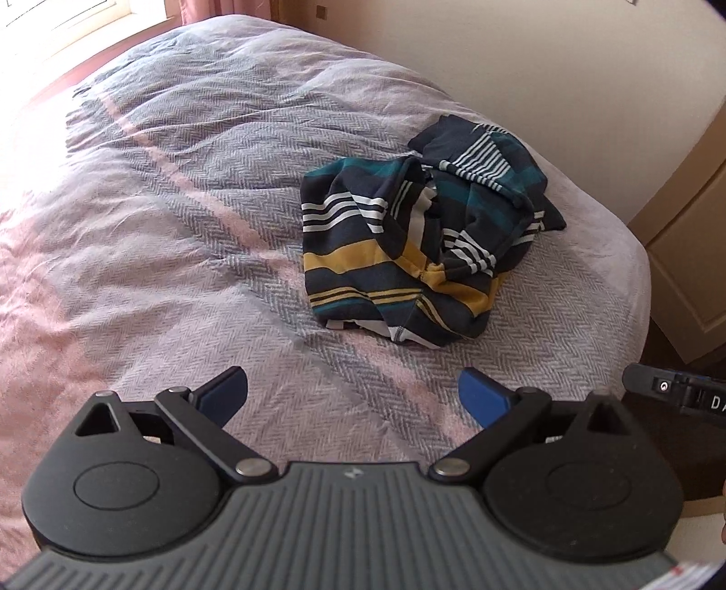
How far back from the lens is the bed at (158, 190)? Use centimetres. 45.3 cm
How far back from the lens is the crumpled striped garment at (422, 245)? Use centimetres. 38.4 cm
How far back from the lens is point (537, 172)? Use centimetres. 48.7 cm
How far back from the lens is point (589, 202)? Use centimetres. 52.5 cm
How far back from the lens is point (366, 112)? Use centimetres. 55.2 cm
